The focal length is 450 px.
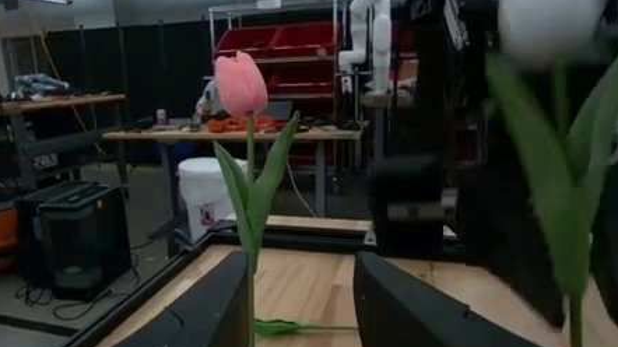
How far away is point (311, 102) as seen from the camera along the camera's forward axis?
3569 millimetres

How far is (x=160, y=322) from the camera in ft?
0.219

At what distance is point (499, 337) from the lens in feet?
0.220

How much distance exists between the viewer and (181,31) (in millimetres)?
3876

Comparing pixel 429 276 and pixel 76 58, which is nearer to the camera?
pixel 429 276

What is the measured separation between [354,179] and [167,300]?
3278 millimetres

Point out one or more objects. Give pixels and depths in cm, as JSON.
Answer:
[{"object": "pink tulip", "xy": [242, 81], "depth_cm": 30.2}]

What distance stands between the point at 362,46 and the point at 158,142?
4.760 feet

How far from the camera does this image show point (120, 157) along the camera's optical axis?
358.4cm

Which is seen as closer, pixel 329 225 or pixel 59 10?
pixel 329 225

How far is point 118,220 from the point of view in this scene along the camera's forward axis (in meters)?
2.555

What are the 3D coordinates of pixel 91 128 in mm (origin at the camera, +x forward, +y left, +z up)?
(3548, 1770, 371)

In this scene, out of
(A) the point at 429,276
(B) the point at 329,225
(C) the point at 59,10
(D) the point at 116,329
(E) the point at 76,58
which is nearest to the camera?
(D) the point at 116,329

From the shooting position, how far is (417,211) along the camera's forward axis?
26.4 cm

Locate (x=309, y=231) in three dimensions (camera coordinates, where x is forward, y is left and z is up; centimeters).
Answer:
(87.1, 0.1, -11.2)

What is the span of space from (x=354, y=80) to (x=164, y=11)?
3090 mm

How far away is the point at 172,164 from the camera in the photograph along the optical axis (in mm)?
3268

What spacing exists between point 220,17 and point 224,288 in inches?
159.04
